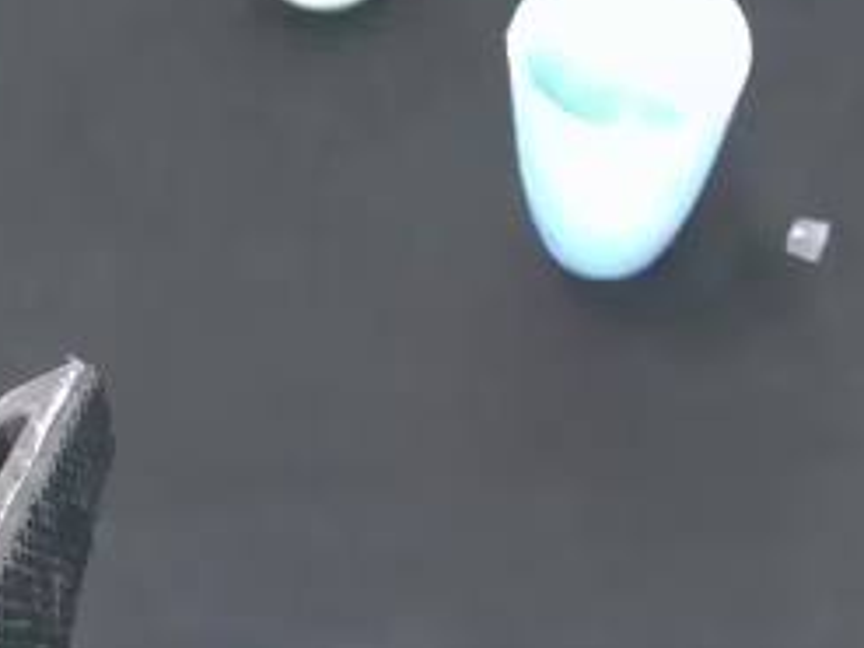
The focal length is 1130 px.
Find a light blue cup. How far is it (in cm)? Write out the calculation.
Position in the image: (627, 36)
Edge pixels: (515, 115), (729, 115)
Apparent span = 729 - 515 = 214 px
Actual span ~ 6.9 cm
Distance = focal length * actual span / apparent span = 1130 * 6.9 / 214 = 36.4 cm
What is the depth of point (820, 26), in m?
0.497
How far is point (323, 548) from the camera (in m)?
0.413
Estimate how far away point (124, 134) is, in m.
0.500
